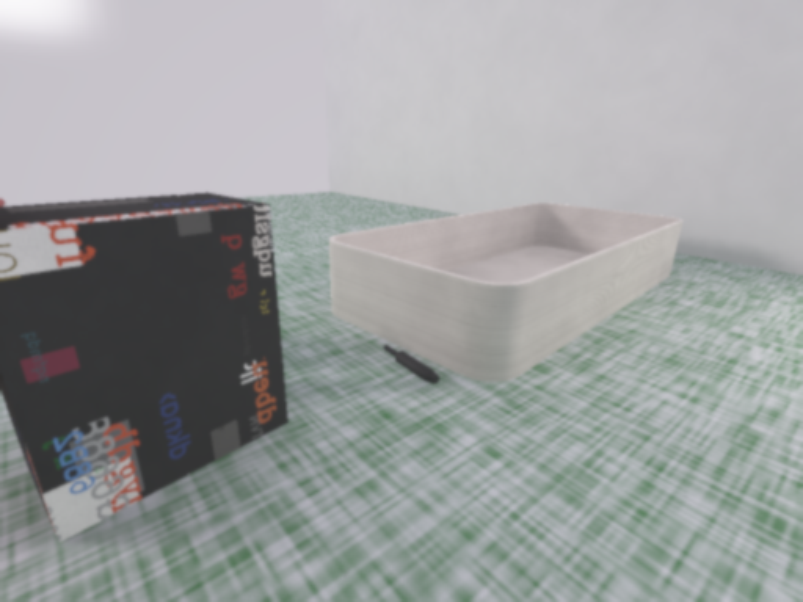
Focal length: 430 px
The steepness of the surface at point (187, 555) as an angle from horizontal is 0°.
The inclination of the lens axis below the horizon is 20°.
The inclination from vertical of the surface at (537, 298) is 0°.
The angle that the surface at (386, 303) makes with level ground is 90°.
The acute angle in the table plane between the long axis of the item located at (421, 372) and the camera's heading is 37°.
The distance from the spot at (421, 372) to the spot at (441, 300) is 47 mm.
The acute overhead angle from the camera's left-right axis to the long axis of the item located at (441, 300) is 45°.
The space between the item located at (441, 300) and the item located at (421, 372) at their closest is 13 mm.
